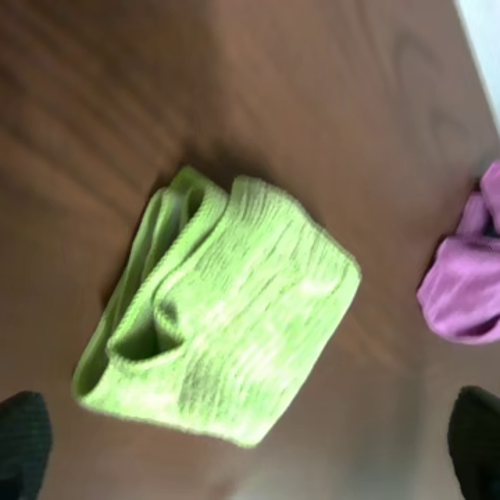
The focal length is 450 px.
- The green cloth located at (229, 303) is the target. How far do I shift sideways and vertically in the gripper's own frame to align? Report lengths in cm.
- Left by 0.5 centimetres, down by 4.7 centimetres.
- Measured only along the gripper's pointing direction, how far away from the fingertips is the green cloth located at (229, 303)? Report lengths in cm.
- Approximately 11.5 centimetres.
